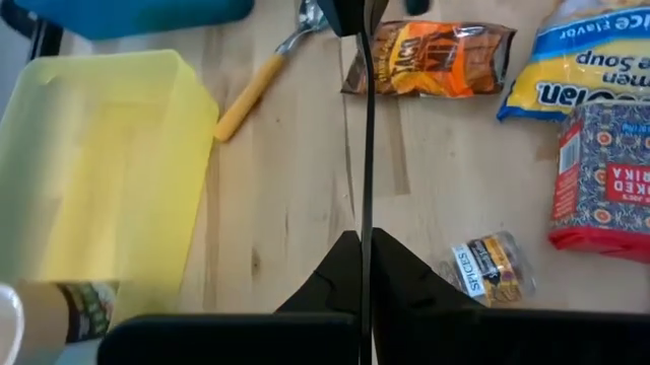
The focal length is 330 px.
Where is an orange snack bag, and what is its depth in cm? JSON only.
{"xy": [427, 59], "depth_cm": 25.4}
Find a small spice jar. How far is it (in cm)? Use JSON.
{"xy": [495, 266], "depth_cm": 18.3}
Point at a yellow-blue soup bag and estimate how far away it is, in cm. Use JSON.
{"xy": [599, 61], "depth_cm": 19.7}
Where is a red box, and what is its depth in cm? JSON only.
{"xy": [604, 172], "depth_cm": 17.6}
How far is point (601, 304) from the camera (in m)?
0.197
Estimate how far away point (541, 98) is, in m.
0.214
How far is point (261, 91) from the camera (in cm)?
30.4
